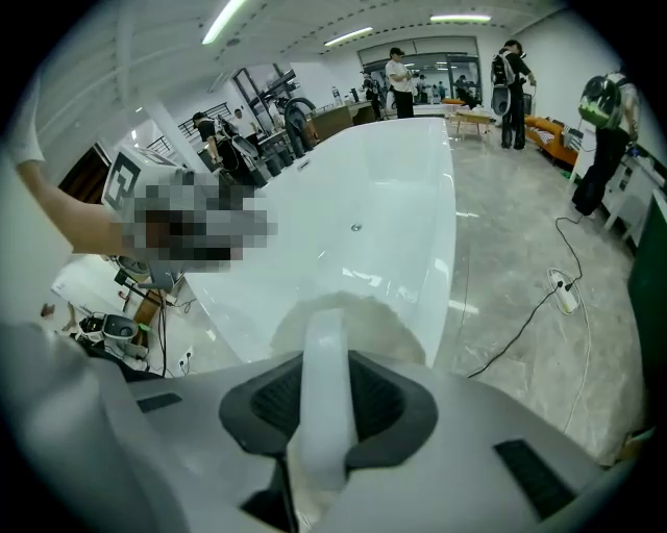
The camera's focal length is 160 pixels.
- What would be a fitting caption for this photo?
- A gripper works at a glossy white tub in a busy room while people stand in the background.
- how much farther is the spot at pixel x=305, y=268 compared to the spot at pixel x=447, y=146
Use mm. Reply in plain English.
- About 545mm.
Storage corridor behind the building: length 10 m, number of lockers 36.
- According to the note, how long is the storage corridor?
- The storage corridor is 10 m long.
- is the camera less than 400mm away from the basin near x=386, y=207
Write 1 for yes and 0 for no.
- 0
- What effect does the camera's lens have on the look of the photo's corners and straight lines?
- The wide fisheye lens leaves the corners dark and makes straight lines look curved.
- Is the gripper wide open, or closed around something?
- The gripper is closed around a pale, handle-like object.
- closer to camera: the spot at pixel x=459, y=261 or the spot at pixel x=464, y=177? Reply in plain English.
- The closer one is the spot at pixel x=459, y=261.
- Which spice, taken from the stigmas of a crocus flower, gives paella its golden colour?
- Saffron
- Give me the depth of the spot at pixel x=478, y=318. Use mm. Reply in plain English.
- Approximately 552mm.
